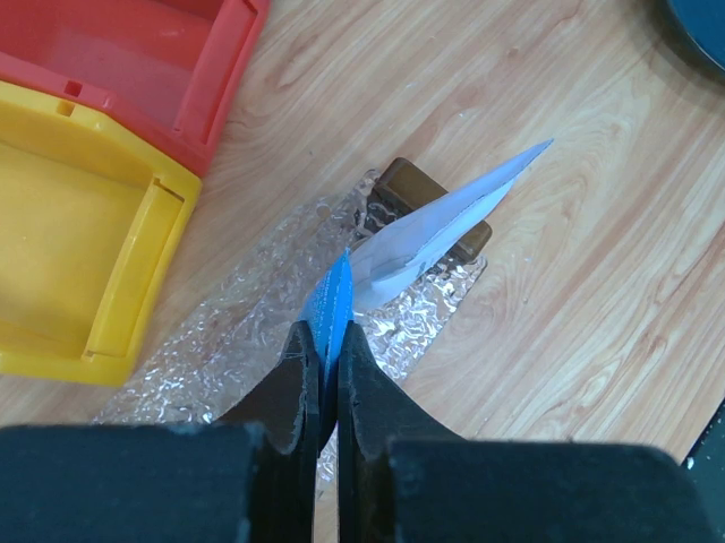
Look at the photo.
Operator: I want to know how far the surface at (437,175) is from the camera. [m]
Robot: 0.326 m
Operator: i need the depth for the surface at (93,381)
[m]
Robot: 0.228 m
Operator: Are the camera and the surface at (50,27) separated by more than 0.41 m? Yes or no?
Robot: no
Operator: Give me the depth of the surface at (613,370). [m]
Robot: 0.326 m
